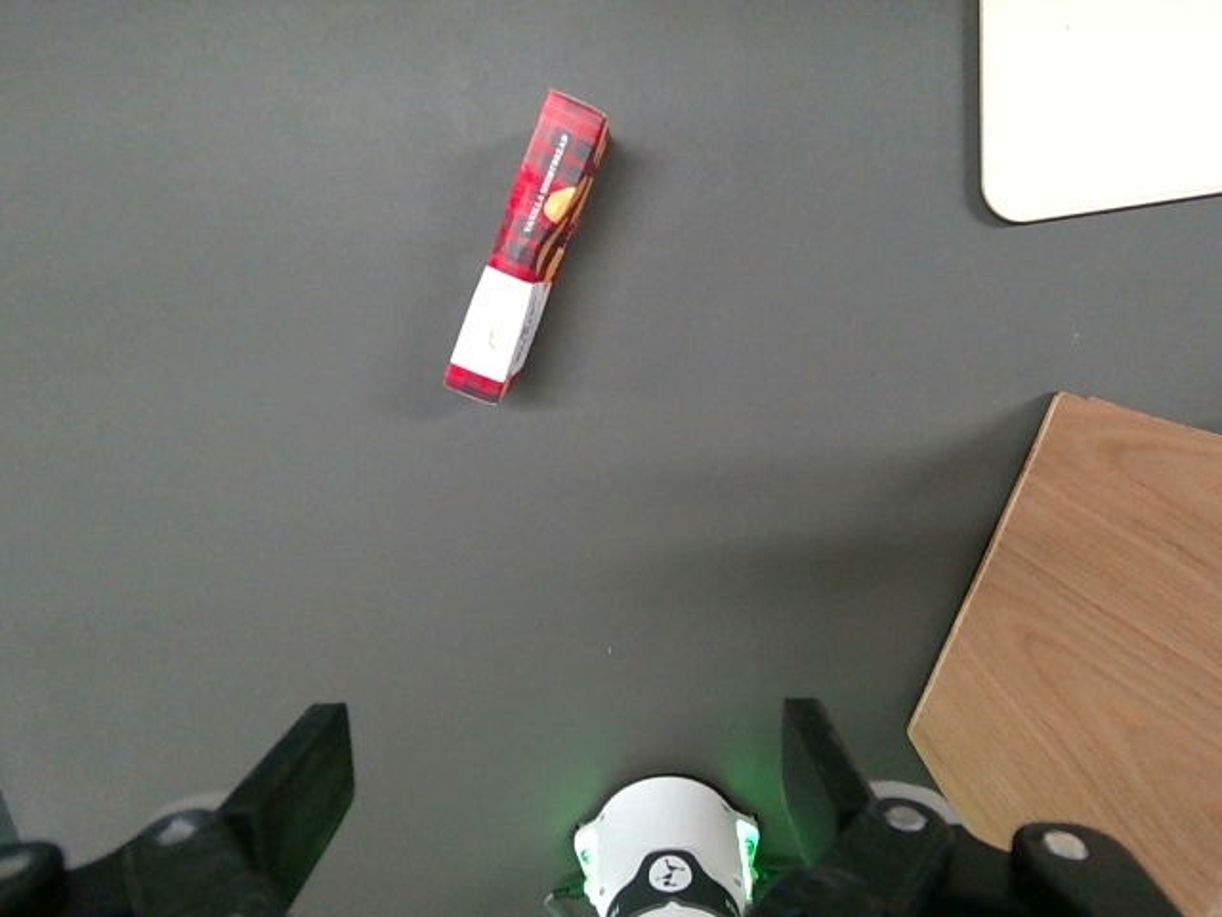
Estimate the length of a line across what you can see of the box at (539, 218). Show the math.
Actual size ≈ 20.8 cm
Edge pixels: (472, 395), (583, 104)
Size in pixels = √((583 − 472)² + (395 − 104)²) = 311 px
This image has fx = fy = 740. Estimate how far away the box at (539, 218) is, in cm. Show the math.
Distance from the camera = focal length × actual size / size in pixels = 740 × 20.8 / 311 = 49.5 cm
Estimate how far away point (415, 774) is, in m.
0.747
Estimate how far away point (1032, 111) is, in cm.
56.3
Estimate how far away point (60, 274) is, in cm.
60.5
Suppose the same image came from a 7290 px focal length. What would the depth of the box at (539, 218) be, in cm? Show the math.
Distance from the camera = focal length × actual size / size in pixels = 7290 × 20.8 / 311 = 487.6 cm
